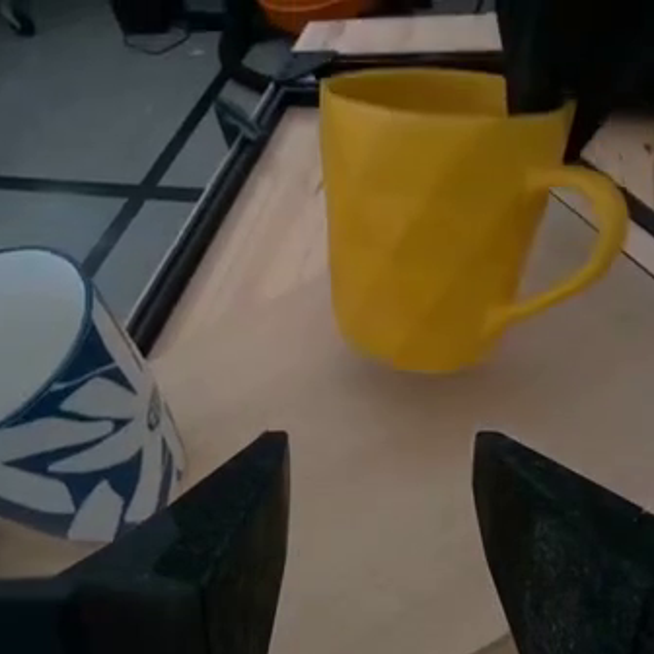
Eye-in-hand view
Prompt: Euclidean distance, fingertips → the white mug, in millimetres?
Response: 131

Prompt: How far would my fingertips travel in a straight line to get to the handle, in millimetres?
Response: 133

